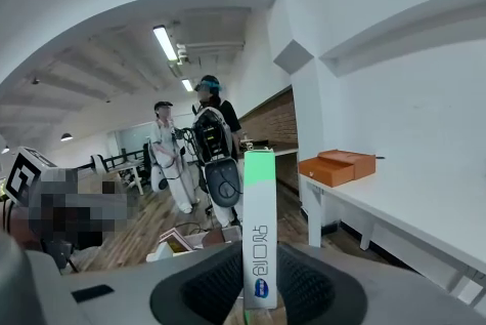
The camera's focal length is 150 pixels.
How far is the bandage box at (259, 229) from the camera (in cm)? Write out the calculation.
Physical span ≈ 2.3 cm
Endpoints: (242, 229), (276, 229)
Span in pixels = 276 - 242 = 34 px
Distance from the camera = focal length * physical span / span in pixels = 150 * 2.3 / 34 = 10.1 cm
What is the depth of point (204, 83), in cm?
137.4
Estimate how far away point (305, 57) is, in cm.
111.9
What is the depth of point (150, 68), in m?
3.98
